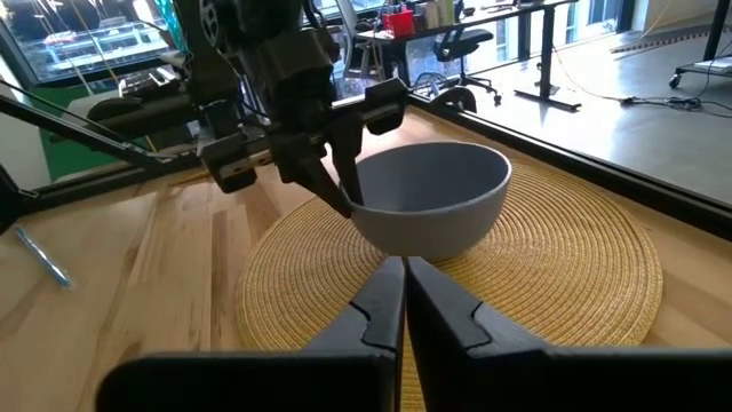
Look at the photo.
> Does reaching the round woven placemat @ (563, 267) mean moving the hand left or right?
right
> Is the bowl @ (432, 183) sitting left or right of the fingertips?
right
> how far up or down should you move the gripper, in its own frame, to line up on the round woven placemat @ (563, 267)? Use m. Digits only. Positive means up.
-0.094
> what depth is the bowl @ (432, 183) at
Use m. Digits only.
0.396
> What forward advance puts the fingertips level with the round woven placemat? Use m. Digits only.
0.168
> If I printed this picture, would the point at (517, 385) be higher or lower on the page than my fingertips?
lower
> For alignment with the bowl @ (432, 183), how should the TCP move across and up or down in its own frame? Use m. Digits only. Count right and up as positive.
0.053, -0.059
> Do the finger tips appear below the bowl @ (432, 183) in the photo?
yes
